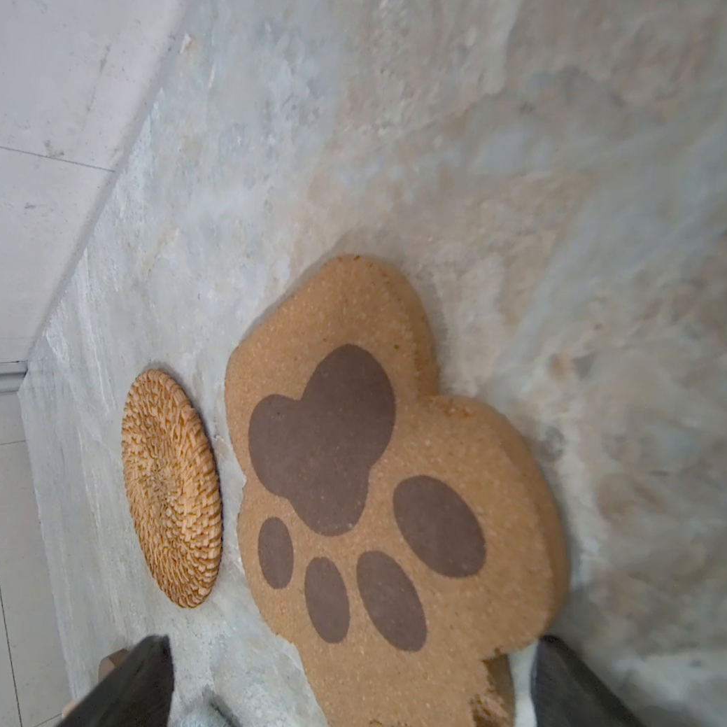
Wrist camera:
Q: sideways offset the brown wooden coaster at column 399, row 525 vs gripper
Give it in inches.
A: Right by 0.6 inches.
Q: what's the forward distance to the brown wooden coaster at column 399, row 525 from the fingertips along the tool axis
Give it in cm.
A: Roughly 2.5 centimeters.
